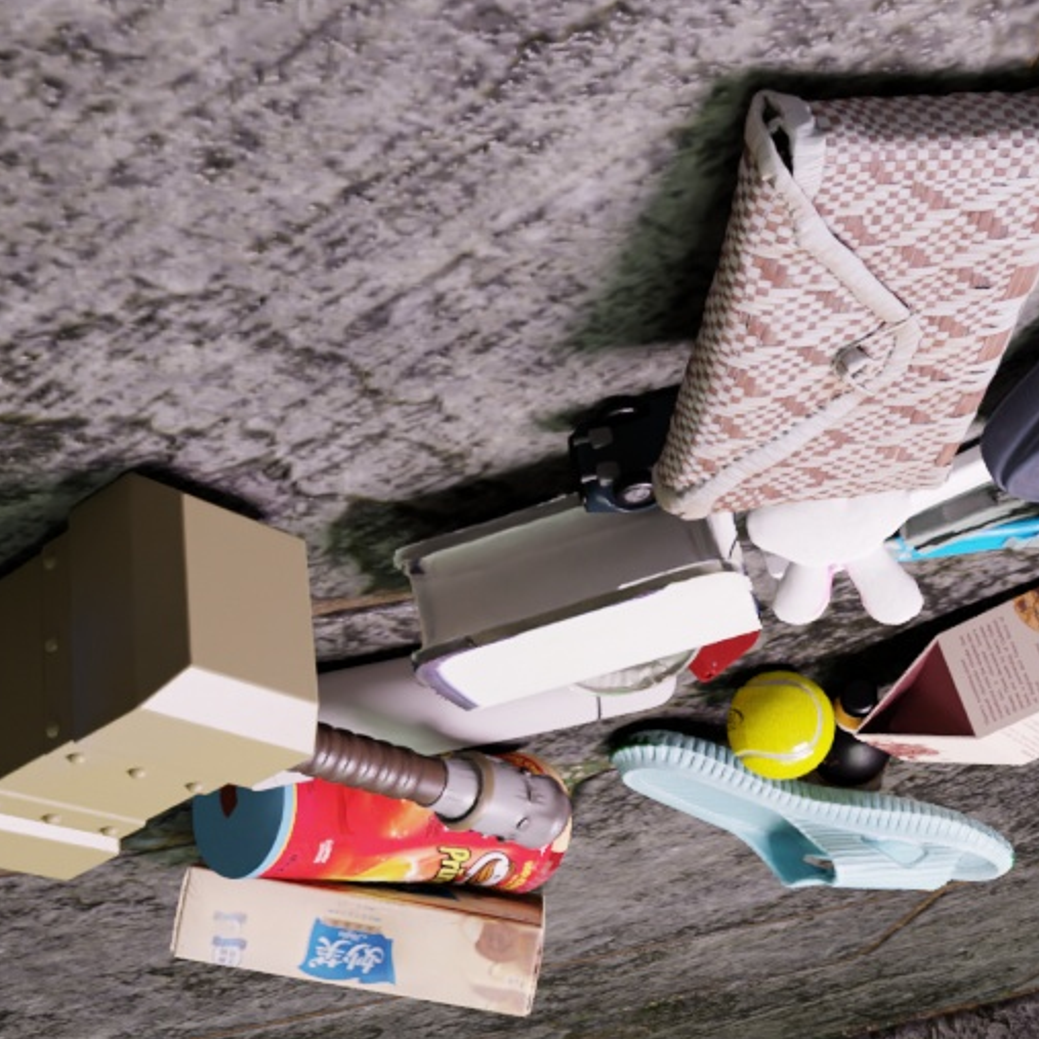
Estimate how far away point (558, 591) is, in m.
0.83
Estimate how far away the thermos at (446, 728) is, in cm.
97.2
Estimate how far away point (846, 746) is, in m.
1.18
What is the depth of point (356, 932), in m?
1.10
